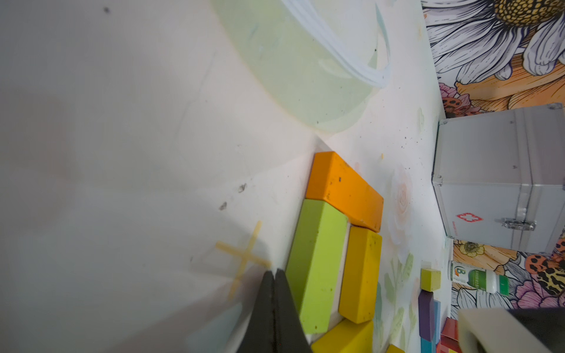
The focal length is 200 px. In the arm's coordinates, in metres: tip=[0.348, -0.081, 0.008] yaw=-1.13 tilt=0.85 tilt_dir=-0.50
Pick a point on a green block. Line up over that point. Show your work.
Green block: pixel (315, 262)
Spot straight below the gripper: (270, 278)
Offset right in the image ≈ 0.020 m
Offset up in the image ≈ 0.006 m
Image right, in the arm's axes = (cos(yaw), sin(yaw)) = (cos(-1.13), sin(-1.13)) = (0.427, -0.904)
Image up, in the arm's axes = (-sin(yaw), cos(yaw)) = (0.904, 0.427)
Move = offset right * image right + offset up * image up = 0.020 * (0.427, -0.904) + 0.006 * (0.904, 0.427) = (0.014, -0.016) m
Target = tip + move = (0.348, -0.081) + (0.014, -0.016) = (0.362, -0.097) m
Distance to move = sqrt(0.014^2 + (-0.016)^2) = 0.021 m
Lined up before moving (within 0.02 m)? 0.021 >= 0.02, so no
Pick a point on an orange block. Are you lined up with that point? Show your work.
Orange block: pixel (343, 189)
Spot straight below the gripper: (270, 278)
Offset right in the image ≈ 0.050 m
Offset up in the image ≈ 0.038 m
Image right, in the arm's axes = (cos(yaw), sin(yaw)) = (cos(-1.13), sin(-1.13)) = (0.427, -0.904)
Image up, in the arm's axes = (-sin(yaw), cos(yaw)) = (0.904, 0.427)
Move = offset right * image right + offset up * image up = 0.050 * (0.427, -0.904) + 0.038 * (0.904, 0.427) = (0.056, -0.029) m
Target = tip + move = (0.348, -0.081) + (0.056, -0.029) = (0.404, -0.110) m
Distance to move = sqrt(0.056^2 + (-0.029)^2) = 0.063 m
Lined up (within 0.02 m)? 0.063 >= 0.02, so no
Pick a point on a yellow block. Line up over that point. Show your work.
Yellow block: pixel (360, 274)
Spot straight below the gripper: (270, 278)
Offset right in the image ≈ 0.075 m
Offset up in the image ≈ -0.020 m, ignoring height (the point only appears above the landing spot because of the viewpoint)
Image right, in the arm's axes = (cos(yaw), sin(yaw)) = (cos(-1.13), sin(-1.13)) = (0.427, -0.904)
Image up, in the arm's axes = (-sin(yaw), cos(yaw)) = (0.904, 0.427)
Move = offset right * image right + offset up * image up = 0.075 * (0.427, -0.904) + (-0.020) * (0.904, 0.427) = (0.014, -0.076) m
Target = tip + move = (0.348, -0.081) + (0.014, -0.076) = (0.362, -0.157) m
Distance to move = sqrt(0.014^2 + (-0.076)^2) = 0.077 m
Lined up before moving (within 0.02 m)? 0.077 >= 0.02, so no
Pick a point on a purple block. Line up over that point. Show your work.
Purple block: pixel (427, 314)
Spot straight below the gripper: (270, 278)
Offset right in the image ≈ 0.304 m
Offset up in the image ≈ -0.158 m
Image right, in the arm's axes = (cos(yaw), sin(yaw)) = (cos(-1.13), sin(-1.13)) = (0.427, -0.904)
Image up, in the arm's axes = (-sin(yaw), cos(yaw)) = (0.904, 0.427)
Move = offset right * image right + offset up * image up = 0.304 * (0.427, -0.904) + (-0.158) * (0.904, 0.427) = (-0.013, -0.342) m
Target = tip + move = (0.348, -0.081) + (-0.013, -0.342) = (0.335, -0.423) m
Distance to move = sqrt((-0.013)^2 + (-0.342)^2) = 0.342 m
Lined up before moving (within 0.02 m)? 0.342 >= 0.02, so no
